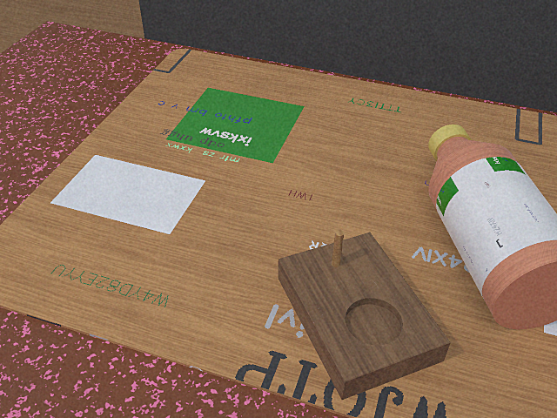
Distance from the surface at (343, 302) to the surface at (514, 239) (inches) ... 4.1
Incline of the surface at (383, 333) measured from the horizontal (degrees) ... 0
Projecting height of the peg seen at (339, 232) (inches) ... 1.1
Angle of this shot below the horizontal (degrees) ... 43
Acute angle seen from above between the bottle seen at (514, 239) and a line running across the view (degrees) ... 81
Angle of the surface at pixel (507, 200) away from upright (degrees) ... 75
